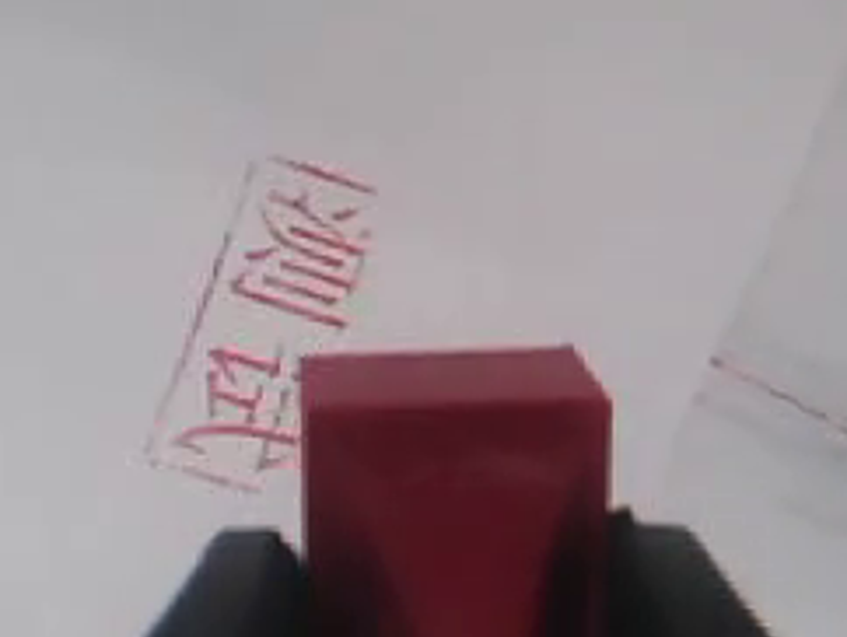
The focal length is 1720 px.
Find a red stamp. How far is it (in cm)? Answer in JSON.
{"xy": [299, 246], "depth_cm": 20.8}
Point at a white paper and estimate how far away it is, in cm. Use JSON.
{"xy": [243, 8], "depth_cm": 20.1}
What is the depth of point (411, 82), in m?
0.204
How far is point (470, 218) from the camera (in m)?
0.208
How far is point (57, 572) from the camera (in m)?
0.214
